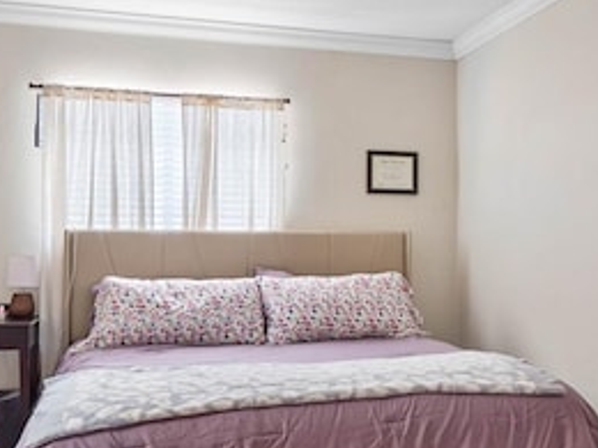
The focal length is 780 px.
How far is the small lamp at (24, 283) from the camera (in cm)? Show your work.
Opposite edges: (22, 254), (22, 319)
Real size ≈ 36.7 cm
Size in the image = 319 − 254 = 65 px
Depth = focal length × real size / size in the image = 780 × 36.7 / 65 = 440.4 cm
